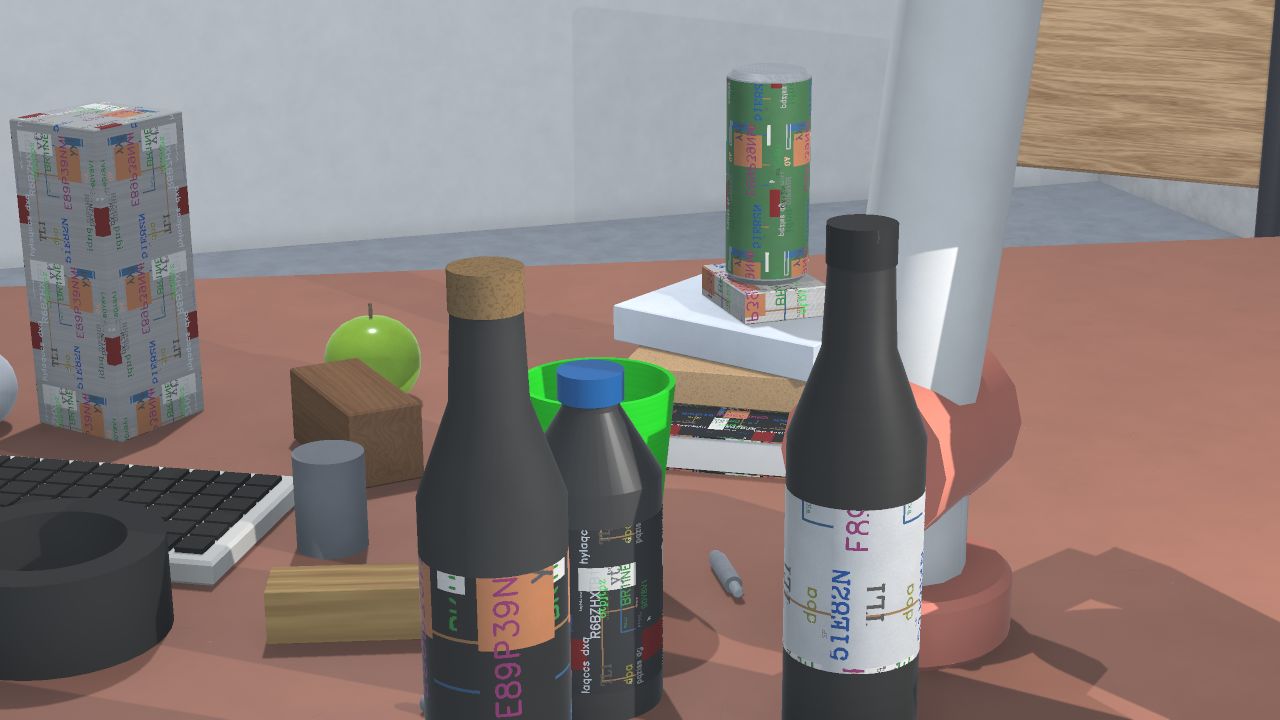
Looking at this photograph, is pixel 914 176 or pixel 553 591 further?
pixel 914 176

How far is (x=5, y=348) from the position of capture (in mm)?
1454

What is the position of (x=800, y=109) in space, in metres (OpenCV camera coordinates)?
(0.099, -0.155, 1.236)

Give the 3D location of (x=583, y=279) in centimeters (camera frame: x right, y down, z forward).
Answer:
(-4.6, -6.6, 162.8)

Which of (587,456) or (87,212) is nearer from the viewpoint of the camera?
(587,456)

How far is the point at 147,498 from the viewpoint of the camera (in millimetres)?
1120

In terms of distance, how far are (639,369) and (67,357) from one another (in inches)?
16.88

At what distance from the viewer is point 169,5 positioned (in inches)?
165.78

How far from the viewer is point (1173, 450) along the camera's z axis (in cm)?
123.4

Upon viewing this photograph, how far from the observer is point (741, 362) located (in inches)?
49.07

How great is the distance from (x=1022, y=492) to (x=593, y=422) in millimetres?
386

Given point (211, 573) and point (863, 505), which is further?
point (211, 573)

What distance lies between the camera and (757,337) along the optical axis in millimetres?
1234

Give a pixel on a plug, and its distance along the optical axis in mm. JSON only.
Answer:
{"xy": [726, 573], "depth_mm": 1035}

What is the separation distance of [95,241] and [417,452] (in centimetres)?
24.0

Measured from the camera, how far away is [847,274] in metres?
0.820

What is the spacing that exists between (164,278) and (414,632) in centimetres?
39.1

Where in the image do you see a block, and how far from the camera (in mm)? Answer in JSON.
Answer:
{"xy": [342, 603], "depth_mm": 974}

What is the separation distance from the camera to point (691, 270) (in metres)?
1.653
